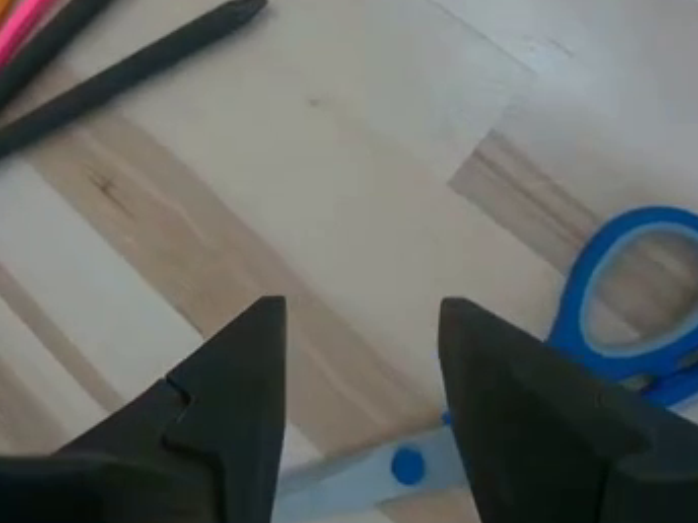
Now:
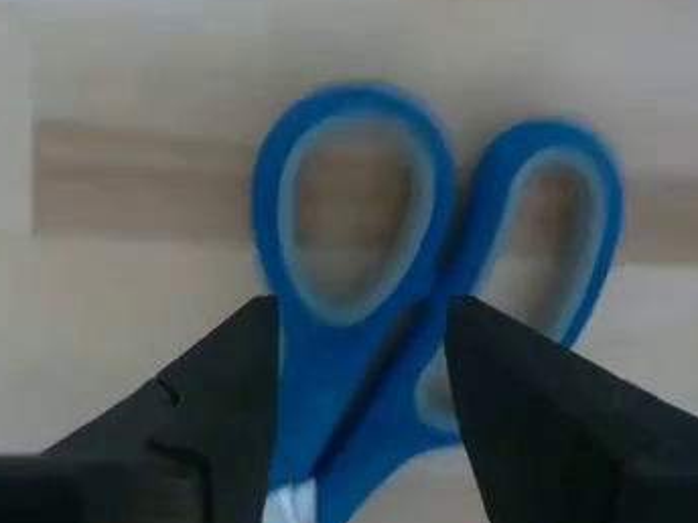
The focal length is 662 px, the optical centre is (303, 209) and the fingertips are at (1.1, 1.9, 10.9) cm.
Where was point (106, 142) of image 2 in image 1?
[522, 165]
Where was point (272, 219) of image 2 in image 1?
[590, 269]
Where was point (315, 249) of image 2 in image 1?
[603, 305]
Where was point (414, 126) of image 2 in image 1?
out of view
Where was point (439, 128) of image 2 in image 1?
out of view
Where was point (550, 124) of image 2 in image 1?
out of view
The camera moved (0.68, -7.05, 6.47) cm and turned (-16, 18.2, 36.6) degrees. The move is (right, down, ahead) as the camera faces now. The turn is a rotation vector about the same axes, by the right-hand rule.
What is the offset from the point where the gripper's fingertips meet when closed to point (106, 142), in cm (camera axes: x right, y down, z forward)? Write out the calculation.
Same point in image 1: (522, 165)
Lens distortion: small
With the camera's turn undone = (522, 165) rotated by (16, -18.2, -36.6) degrees = (194, -76)
Parallax in y = -76 - 142 = -218 px
Pixels from centre = -76 - 209 = -285 px
Depth = (focal length * move down - pixels from centre * move ahead) / parallax = (662 * (-7.05) - (-285) * 6.47) / (-218) = (-4667.1 - (-1843.95)) / (-218) = -2823.15 / (-218) = 13.0 cm
Right of the camera = (x - centre x) * depth / focal length = (106 - 303) * 13.0 / 662 = -3.9 cm
Down from the camera = (y - centre y) * depth / focal length = (142 - 209) * 13.0 / 662 = -1.3 cm
Offset = (right, down, depth) - fingertips = (-3.9, -1.3, 13.0) - (1.1, 1.9, 10.9) = (-5.0, -3.2, 2.1) cm
Would the fingertips close on that exact spot? no
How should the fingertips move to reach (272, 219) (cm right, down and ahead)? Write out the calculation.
Same point in image 1: (590, 269)
Lens distortion: small
With the camera's turn undone = (590, 269) rotated by (16, -18.2, -36.6) degrees = (306, -18)
Parallax in y = -18 - 219 = -237 px
Pixels from centre = -18 - 209 = -227 px
Depth = (focal length * move down - pixels from centre * move ahead) / parallax = (662 * (-7.05) - (-227) * 6.47) / (-237) = (-4667.1 - (-1468.69)) / (-237) = -3198.41 / (-237) = 13.5 cm
Right of the camera = (x - centre x) * depth / focal length = (272 - 303) * 13.5 / 662 = -0.6 cm
Down from the camera = (y - centre y) * depth / focal length = (219 - 209) * 13.5 / 662 = 0.2 cm
Offset = (right, down, depth) - fingertips = (-0.6, 0.2, 13.5) - (1.1, 1.9, 10.9) = (-1.7, -1.7, 2.6) cm
Would the fingertips close on that exact spot? no
